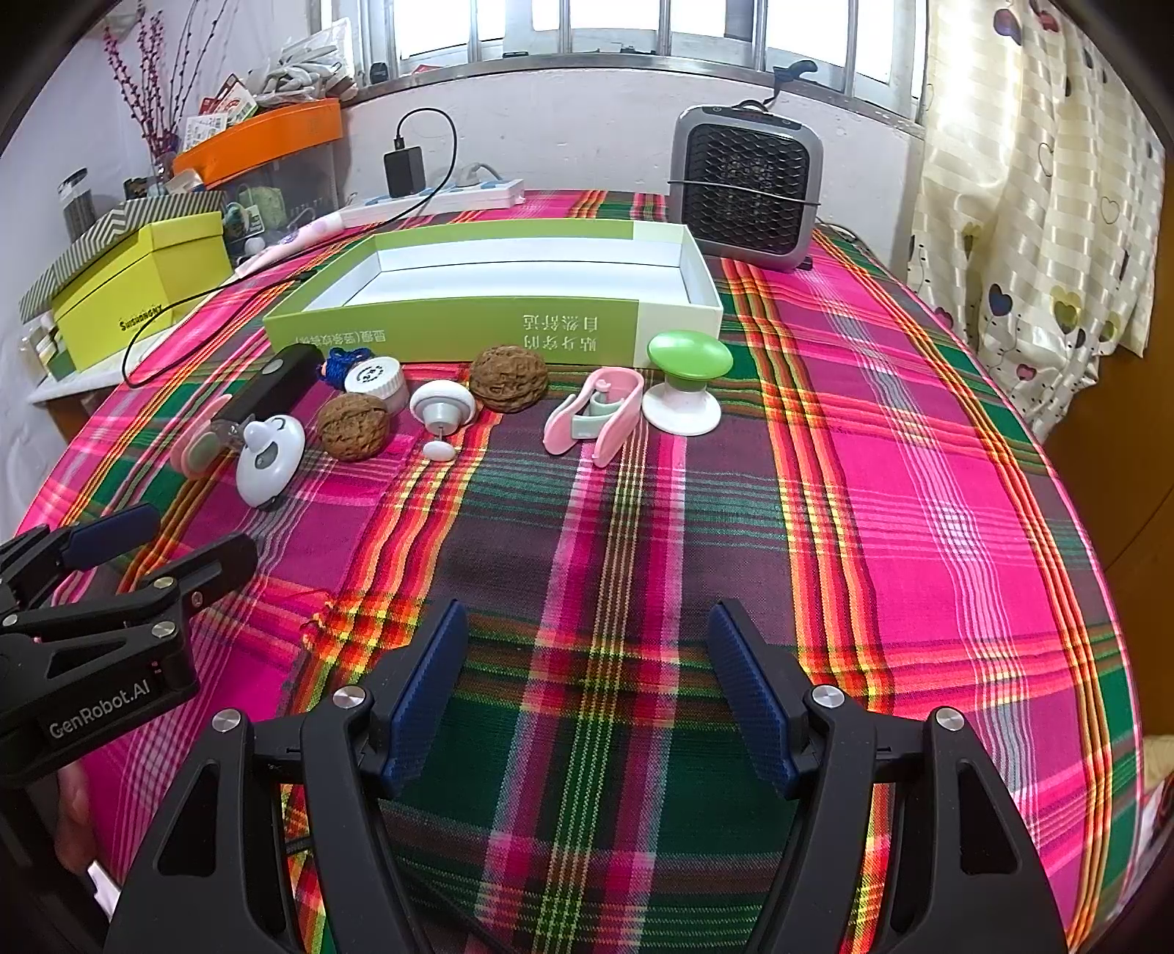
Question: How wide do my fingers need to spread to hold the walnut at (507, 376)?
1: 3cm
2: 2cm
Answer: 1

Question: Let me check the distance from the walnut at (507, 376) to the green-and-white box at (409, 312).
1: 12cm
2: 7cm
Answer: 2

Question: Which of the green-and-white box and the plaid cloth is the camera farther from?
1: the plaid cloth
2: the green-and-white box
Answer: 2

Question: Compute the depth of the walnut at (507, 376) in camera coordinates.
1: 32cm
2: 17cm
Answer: 2

